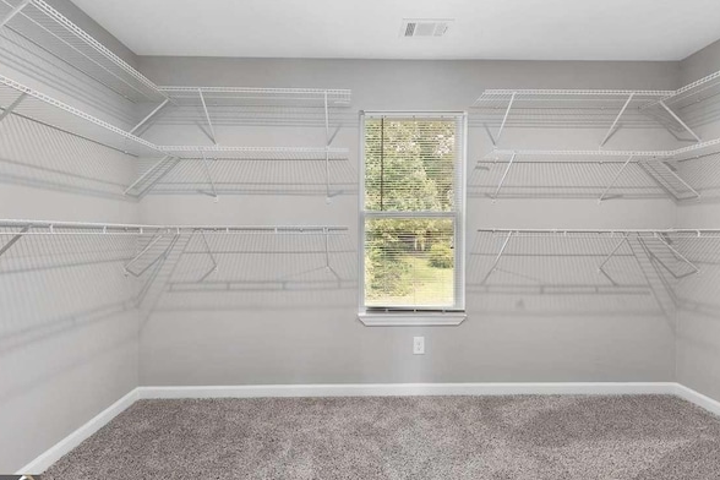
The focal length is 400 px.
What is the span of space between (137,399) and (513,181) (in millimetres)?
2883

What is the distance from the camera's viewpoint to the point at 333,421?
7.52ft

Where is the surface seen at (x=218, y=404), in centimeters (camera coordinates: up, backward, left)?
(-104, -250, 89)

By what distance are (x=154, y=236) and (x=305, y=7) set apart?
1.70 metres

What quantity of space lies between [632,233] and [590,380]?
1029 millimetres

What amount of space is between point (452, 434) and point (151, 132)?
103 inches

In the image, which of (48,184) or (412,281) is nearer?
(48,184)

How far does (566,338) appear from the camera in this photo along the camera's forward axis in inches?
108

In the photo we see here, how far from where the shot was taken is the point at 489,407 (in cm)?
250

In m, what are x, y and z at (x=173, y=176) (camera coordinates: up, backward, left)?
(0.42, -2.63, 1.24)

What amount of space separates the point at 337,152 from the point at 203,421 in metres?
1.82

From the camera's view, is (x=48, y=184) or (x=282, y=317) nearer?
(x=48, y=184)

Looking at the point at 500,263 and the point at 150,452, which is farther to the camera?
the point at 500,263

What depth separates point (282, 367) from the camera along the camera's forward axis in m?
2.67

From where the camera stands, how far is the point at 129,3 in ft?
6.53

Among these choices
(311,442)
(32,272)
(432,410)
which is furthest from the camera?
(432,410)

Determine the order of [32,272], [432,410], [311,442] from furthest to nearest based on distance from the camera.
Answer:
[432,410] → [311,442] → [32,272]

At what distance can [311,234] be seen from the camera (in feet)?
8.74

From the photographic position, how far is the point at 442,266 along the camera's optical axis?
278 centimetres

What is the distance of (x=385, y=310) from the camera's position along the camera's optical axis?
2746 millimetres

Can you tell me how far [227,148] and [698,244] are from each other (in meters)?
3.05

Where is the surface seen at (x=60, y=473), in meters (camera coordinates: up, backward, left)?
(-1.05, -1.78, 1.35)

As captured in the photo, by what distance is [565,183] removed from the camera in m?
2.73
